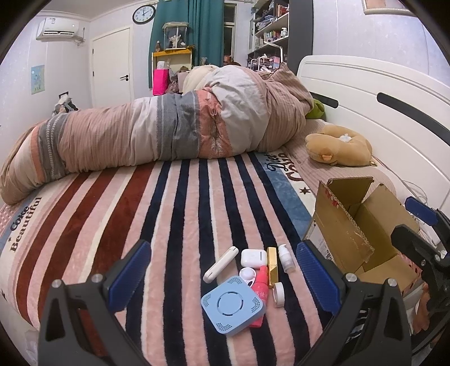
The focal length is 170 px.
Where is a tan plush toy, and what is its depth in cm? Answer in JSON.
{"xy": [337, 149], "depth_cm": 47.1}
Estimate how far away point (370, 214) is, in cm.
26.5
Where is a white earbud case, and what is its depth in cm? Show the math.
Pixel: (254, 257)
Edge pixels: (240, 259), (267, 259)
Apparent size = 267 - 240 = 27 px
Real size ≈ 5.1 cm
Depth = focal length · real size / apparent size = 170 · 5.1 / 27 = 32.1 cm
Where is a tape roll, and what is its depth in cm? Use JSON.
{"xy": [278, 294], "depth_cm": 22.6}
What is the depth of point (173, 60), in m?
2.037
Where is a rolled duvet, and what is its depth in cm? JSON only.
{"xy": [157, 132], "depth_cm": 52.5}
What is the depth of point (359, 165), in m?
0.475
